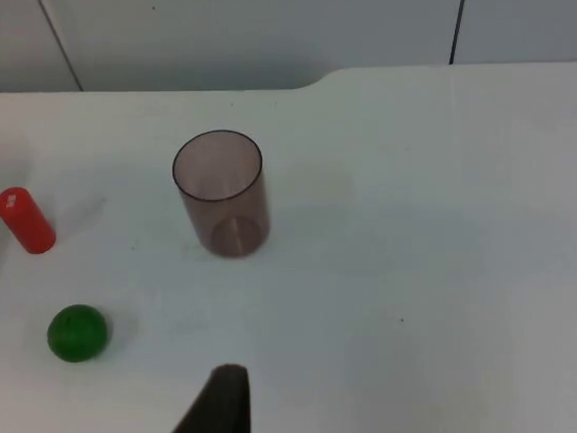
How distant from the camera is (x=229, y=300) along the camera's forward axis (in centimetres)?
52.9

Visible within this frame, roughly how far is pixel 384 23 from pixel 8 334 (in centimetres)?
44.8

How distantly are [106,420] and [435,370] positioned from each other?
0.821ft

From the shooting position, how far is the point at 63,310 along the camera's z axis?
498mm

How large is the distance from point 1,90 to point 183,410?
474 millimetres

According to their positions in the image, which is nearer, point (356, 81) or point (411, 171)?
point (411, 171)

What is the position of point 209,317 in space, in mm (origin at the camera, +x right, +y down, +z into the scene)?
(-65, 83, 521)

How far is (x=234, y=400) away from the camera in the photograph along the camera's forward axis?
0.325 feet

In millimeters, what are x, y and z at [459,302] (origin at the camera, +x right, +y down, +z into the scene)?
(136, 69, 511)

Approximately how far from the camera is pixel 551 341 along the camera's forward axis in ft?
1.595

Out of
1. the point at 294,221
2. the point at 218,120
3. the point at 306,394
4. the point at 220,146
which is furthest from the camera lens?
the point at 218,120

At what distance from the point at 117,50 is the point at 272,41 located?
167 mm

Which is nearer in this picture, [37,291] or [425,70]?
[37,291]

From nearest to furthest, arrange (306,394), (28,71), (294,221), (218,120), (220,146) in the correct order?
(306,394), (220,146), (294,221), (218,120), (28,71)

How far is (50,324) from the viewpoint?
489mm

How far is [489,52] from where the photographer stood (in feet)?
2.166

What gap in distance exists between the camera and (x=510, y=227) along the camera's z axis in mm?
550

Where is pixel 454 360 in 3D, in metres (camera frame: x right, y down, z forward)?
(0.125, 0.109, 0.482)

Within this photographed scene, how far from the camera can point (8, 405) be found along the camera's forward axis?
48.8 cm

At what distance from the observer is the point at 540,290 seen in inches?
20.16

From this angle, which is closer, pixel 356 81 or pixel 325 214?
pixel 325 214

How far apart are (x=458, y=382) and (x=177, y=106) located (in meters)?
0.396

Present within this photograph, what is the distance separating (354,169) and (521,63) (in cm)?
21.8
